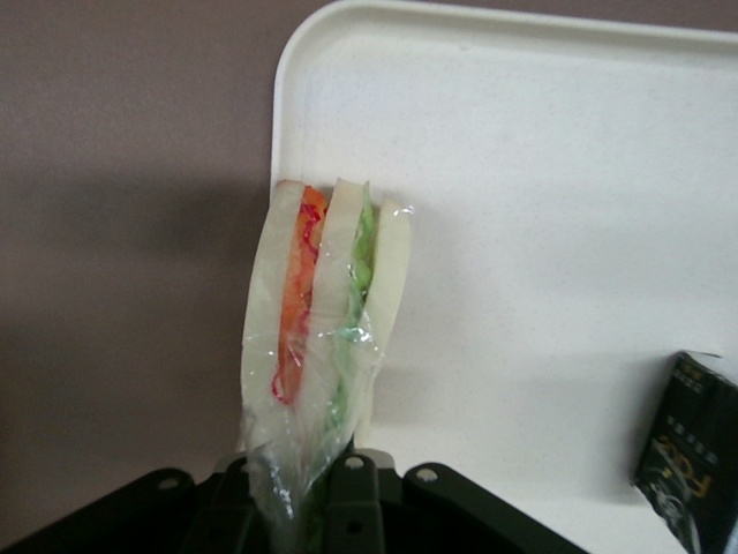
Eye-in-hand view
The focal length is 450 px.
1. Which one is closer to the lens, the spot at (430, 261) or the spot at (392, 257), in this image?
(1) the spot at (392, 257)
(2) the spot at (430, 261)
1
2. How much distance lies between the spot at (329, 367) and the spot at (430, 261), point to point?
(1) 24.6 cm
(2) 12.2 cm
(3) 17.3 cm
(4) 8.5 cm
4
3. How far is the spot at (337, 244) from where the picture was taken?
(1) 14.9 cm
(2) 31.8 cm
1
4. Calculate the distance from the spot at (392, 257) to the spot at (337, 244). (Unit: centimetres)
2.1 cm
